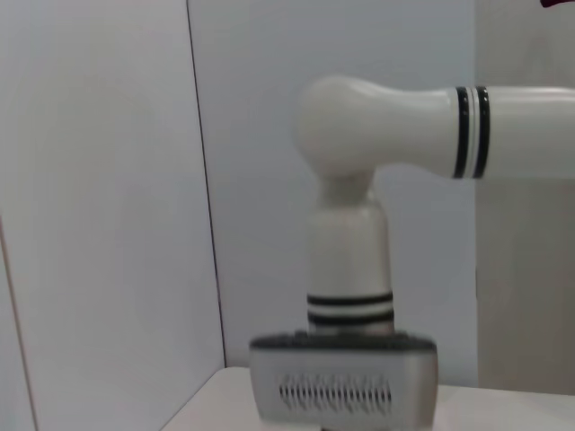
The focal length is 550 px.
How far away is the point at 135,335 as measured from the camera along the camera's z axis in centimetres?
64.4

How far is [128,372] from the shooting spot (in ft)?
2.074

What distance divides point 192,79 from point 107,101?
19.9cm

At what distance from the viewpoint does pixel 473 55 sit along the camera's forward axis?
692 mm

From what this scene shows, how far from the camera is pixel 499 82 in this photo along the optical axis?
1694mm

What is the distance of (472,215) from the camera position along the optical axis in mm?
727

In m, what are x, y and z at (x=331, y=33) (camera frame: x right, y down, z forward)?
(0.066, -0.243, 0.725)

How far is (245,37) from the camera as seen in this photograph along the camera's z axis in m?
0.753

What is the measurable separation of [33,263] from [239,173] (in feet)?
1.156

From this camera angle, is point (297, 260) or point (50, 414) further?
point (297, 260)

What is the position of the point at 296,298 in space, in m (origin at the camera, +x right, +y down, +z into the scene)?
(0.021, 0.120, 0.812)

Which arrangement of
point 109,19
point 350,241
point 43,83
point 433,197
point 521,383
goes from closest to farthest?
point 350,241, point 43,83, point 109,19, point 433,197, point 521,383

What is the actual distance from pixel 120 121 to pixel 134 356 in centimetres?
27.2

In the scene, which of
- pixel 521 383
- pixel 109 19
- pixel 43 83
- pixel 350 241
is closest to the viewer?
pixel 350 241

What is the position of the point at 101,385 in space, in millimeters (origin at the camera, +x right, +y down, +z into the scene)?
(-192, 179, 587)

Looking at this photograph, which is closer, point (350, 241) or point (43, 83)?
point (350, 241)

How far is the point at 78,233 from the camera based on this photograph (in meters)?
0.555

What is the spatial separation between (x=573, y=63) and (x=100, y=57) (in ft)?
4.962

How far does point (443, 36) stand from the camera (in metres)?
0.694

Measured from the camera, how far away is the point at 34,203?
500 millimetres

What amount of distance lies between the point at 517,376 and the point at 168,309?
113.4cm

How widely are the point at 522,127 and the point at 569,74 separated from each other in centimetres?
151.8
